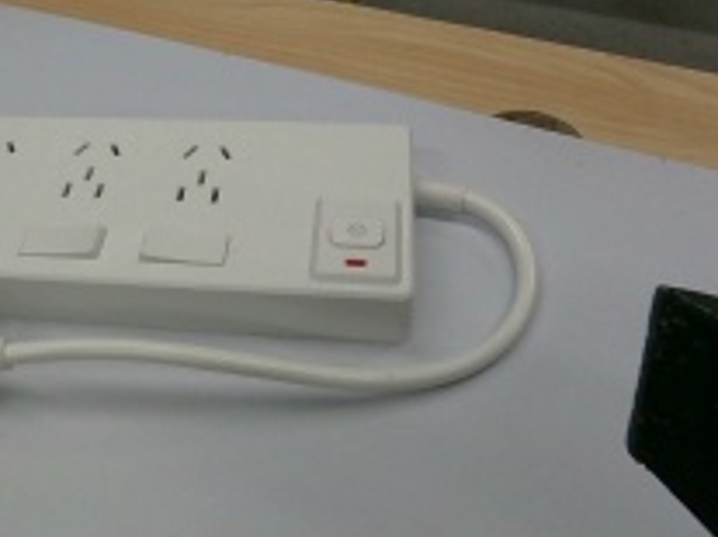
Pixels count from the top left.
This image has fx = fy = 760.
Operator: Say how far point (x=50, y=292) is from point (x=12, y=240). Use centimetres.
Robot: 2.5
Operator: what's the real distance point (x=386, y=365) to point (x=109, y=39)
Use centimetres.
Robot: 23.9
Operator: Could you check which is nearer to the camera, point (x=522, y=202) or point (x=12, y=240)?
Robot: point (x=12, y=240)
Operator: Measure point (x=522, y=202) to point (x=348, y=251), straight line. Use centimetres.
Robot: 8.9
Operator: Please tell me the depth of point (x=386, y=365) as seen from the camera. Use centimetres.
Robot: 25.4
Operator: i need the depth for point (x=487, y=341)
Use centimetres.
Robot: 25.5
